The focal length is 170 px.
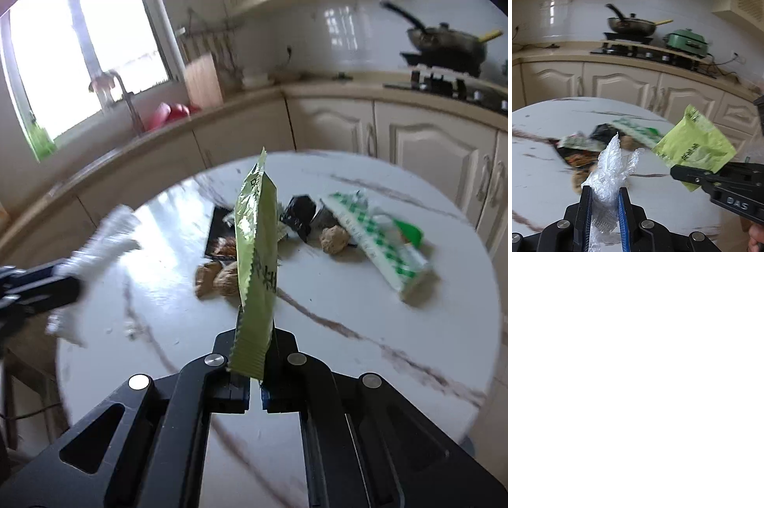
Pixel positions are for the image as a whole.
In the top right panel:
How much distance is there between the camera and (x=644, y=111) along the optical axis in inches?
20.98

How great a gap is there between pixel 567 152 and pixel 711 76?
960 mm

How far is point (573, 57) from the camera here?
0.81 metres

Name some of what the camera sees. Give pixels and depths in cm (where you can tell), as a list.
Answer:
- green pot (687, 39): 86.2 cm
- crumpled clear plastic bag (612, 169)
- pan (629, 25): 86.4 cm

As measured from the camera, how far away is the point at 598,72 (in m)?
0.87

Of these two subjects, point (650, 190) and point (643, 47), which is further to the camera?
point (643, 47)

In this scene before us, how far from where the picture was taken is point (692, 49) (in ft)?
2.91

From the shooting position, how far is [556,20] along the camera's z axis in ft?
3.75

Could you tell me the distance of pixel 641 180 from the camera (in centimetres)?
29.3

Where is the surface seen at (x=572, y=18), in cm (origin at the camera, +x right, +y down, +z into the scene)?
(-48.5, -93.8, 115.3)

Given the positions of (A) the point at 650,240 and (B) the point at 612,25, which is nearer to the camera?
(A) the point at 650,240

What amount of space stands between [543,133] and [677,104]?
77.4 centimetres

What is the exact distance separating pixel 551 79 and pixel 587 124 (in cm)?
64.2

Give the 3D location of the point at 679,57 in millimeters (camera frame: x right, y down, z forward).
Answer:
(274, -434, 995)

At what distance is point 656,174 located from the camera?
0.31 m

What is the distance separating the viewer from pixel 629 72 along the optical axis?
874mm

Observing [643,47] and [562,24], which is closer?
[643,47]

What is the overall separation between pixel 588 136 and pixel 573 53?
692 mm
